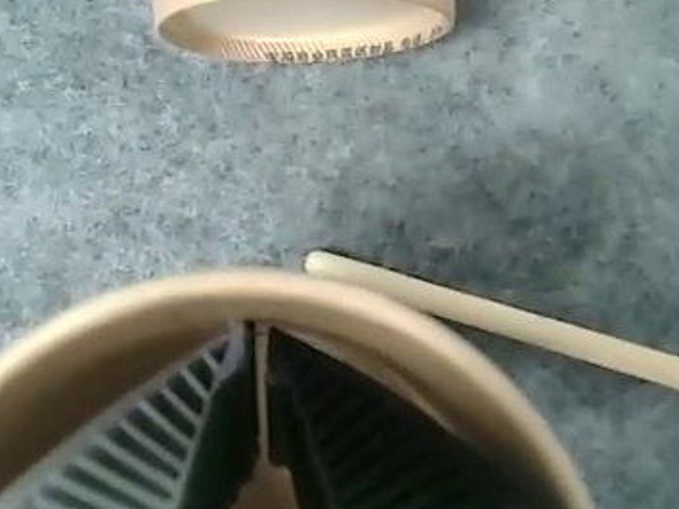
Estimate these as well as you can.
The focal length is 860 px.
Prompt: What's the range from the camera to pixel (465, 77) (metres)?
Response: 0.160 metres

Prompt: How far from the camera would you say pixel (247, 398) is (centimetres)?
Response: 11.7 centimetres

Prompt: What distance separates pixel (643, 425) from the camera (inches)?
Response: 5.9 inches

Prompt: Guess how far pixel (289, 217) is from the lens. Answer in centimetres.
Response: 16.2 centimetres

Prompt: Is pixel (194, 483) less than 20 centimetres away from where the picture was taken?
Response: Yes

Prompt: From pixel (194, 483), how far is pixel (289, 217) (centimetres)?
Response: 7.6 centimetres

